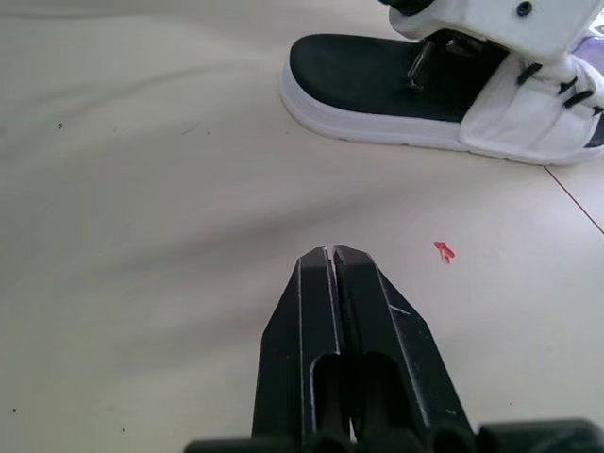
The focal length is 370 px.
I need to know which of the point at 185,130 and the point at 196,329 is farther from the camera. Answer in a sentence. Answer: Looking at the point at 185,130 and the point at 196,329, the one further back is the point at 185,130.
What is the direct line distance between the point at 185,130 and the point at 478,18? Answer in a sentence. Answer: The distance separating the point at 185,130 and the point at 478,18 is roughly 0.166m.
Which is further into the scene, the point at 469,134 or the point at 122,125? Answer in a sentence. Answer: Between the point at 469,134 and the point at 122,125, the more distant from the lens is the point at 469,134.
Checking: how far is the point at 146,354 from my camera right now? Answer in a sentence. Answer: Judging by eye, the point at 146,354 is 0.150m from the camera.
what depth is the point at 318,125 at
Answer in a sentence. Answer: The camera is separated from the point at 318,125 by 0.237m.
